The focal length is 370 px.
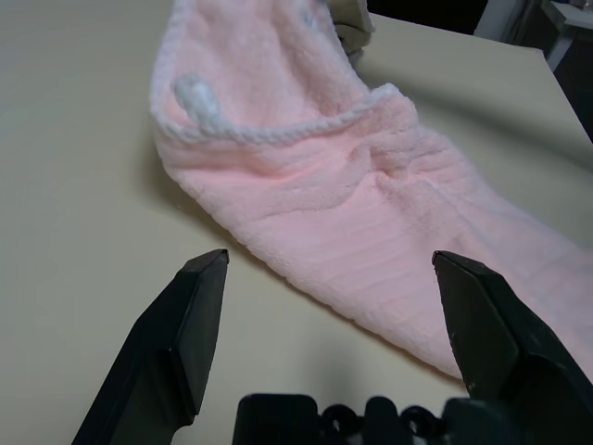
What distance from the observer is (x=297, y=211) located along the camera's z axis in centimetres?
24.5

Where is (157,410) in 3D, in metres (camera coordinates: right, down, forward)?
(-0.030, 0.039, 0.078)

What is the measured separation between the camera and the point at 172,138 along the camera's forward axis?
0.216 meters

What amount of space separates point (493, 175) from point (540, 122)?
0.169 m

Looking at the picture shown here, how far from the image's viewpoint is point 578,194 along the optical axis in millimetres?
327

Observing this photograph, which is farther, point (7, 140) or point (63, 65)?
point (63, 65)

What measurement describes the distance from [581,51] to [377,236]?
7.367 ft

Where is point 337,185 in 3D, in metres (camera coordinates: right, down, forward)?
(0.029, -0.029, 0.262)

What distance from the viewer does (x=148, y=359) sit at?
0.244ft

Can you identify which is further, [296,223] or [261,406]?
[296,223]

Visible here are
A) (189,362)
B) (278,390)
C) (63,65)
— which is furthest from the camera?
(63,65)

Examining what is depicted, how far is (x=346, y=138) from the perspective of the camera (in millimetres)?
281

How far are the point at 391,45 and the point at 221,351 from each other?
562 millimetres

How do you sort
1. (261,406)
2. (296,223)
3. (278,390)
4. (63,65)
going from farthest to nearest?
(63,65)
(296,223)
(278,390)
(261,406)

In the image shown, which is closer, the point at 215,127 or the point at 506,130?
the point at 215,127

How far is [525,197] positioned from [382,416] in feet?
1.040

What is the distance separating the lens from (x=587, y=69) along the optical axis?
1.704 meters

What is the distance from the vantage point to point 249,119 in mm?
285

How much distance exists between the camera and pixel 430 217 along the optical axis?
27.0 centimetres

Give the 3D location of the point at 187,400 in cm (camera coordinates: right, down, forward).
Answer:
(-2.6, 4.1, 8.6)

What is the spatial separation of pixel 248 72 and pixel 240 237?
14.1 cm

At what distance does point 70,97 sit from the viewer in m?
0.347

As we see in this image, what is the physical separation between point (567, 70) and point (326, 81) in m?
2.015
